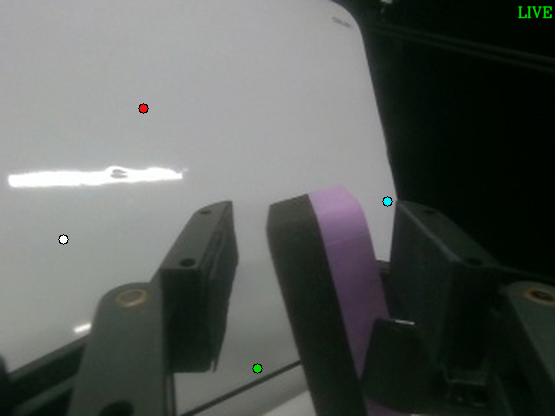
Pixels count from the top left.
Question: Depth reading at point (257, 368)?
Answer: ~22.1 cm

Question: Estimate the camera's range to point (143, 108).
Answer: ~20.7 cm

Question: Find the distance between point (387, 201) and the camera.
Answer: ~34.5 cm

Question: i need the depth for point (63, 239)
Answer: ~16.8 cm

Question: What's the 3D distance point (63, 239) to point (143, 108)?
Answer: ~8.2 cm

